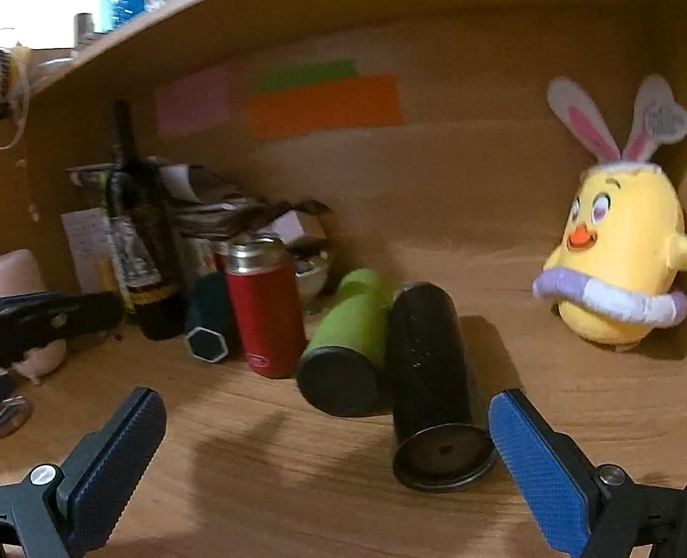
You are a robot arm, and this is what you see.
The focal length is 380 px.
Question: what is distance of the desk at (x=271, y=526) to the camera
In m, please.
Answer: The camera is 0.198 metres from the desk at (x=271, y=526).

Question: Given point (x=547, y=520) and point (x=50, y=186), return the one closer to the camera.
Answer: It's point (x=547, y=520).

Question: depth from camera for point (x=305, y=517)
In m, please.
Answer: Roughly 0.204 metres.

Question: What's nearer the camera in this picture, point (x=286, y=393) or point (x=45, y=135)?
Answer: Point (x=286, y=393), it seems.

Question: Let me know the depth of point (x=560, y=387). In m, please.
Answer: I'd say 0.283 metres.

Question: Find the depth of point (x=291, y=461). In m, please.
Answer: The depth is 0.252 metres.

